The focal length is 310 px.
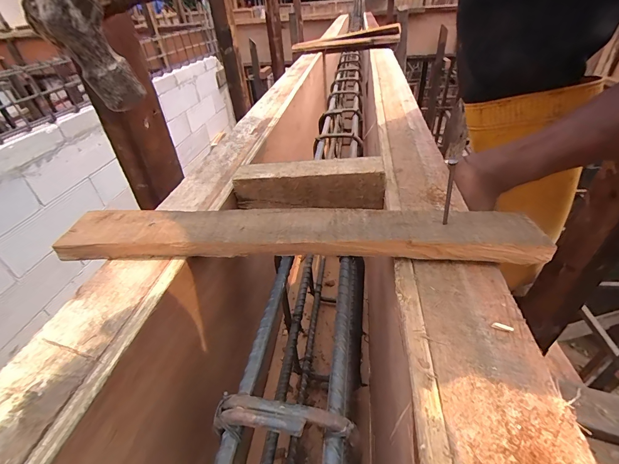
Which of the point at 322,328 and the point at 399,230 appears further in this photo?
the point at 322,328

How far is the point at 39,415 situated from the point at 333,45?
1.120 metres

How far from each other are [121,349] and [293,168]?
208mm

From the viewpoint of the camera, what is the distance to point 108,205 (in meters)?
1.755

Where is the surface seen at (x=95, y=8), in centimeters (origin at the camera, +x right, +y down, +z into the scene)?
(-13.3, -13.9, 19.1)

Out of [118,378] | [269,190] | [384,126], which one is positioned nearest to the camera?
[118,378]

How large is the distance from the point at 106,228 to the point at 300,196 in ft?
0.554

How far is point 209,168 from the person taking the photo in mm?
363

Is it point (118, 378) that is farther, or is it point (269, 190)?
point (269, 190)

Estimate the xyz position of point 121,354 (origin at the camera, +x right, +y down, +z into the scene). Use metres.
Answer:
(-0.105, 0.068, 0.171)

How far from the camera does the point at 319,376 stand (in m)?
0.450

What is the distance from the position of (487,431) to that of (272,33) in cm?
152.4

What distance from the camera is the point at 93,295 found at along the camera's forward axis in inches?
8.25

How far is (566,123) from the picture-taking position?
27.4 centimetres

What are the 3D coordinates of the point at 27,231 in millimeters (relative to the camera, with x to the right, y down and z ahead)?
(-1256, -1, 1370)

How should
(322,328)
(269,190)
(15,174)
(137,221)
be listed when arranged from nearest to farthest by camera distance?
(137,221) → (269,190) → (322,328) → (15,174)

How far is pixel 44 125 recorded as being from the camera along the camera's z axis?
140.4 cm

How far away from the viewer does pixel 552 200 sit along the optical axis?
0.454m

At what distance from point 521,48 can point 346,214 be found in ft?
1.041

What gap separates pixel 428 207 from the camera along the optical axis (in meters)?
0.267

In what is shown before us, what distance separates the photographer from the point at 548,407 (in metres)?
0.137

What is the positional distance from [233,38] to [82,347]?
0.937 m

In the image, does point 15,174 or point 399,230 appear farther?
point 15,174
